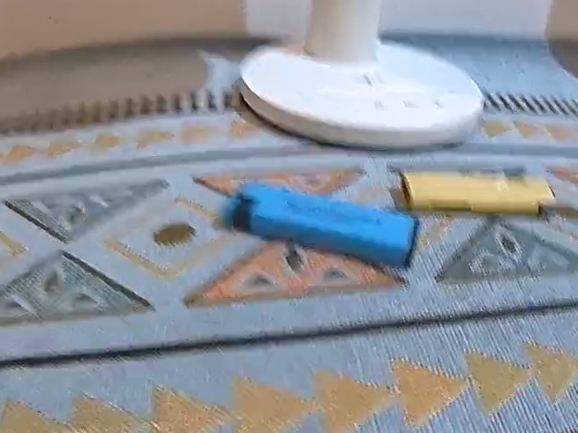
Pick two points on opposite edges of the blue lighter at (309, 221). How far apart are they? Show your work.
Actual size ≈ 7.8 cm
Endpoints: (232, 205), (415, 243)
Apparent size = √((415 − 232)² + (243 − 205)²) = 187 px
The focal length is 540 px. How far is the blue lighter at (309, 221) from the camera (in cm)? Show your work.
Distance from the camera = focal length × actual size ÷ apparent size = 540 × 7.8 ÷ 187 = 22.5 cm
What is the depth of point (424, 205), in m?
0.247
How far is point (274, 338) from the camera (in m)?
0.189
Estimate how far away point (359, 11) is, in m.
0.322
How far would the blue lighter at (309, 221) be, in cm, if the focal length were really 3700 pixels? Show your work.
Distance from the camera = focal length × actual size ÷ apparent size = 3700 × 7.8 ÷ 187 = 154.3 cm
